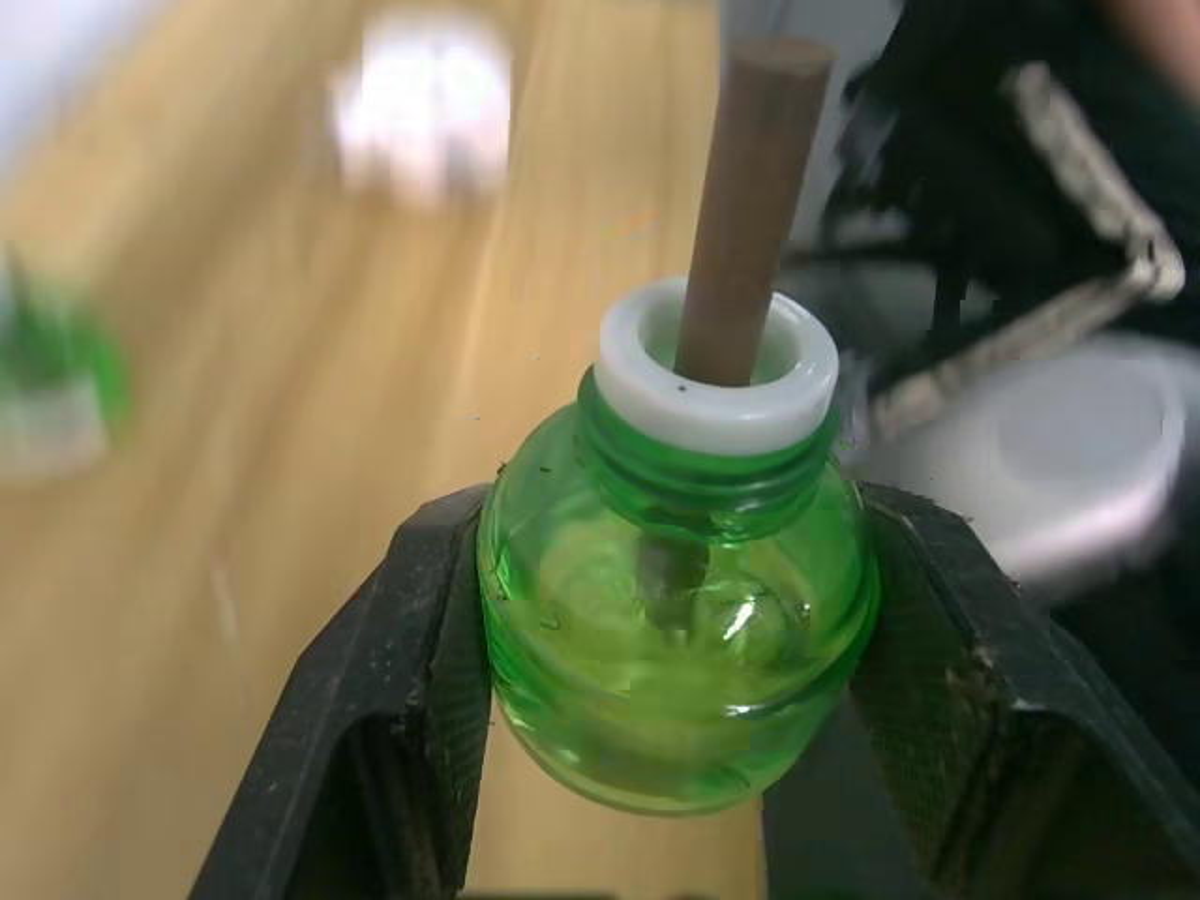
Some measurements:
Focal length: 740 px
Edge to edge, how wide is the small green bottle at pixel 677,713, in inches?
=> 1.6
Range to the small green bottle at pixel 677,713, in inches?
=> 2.8
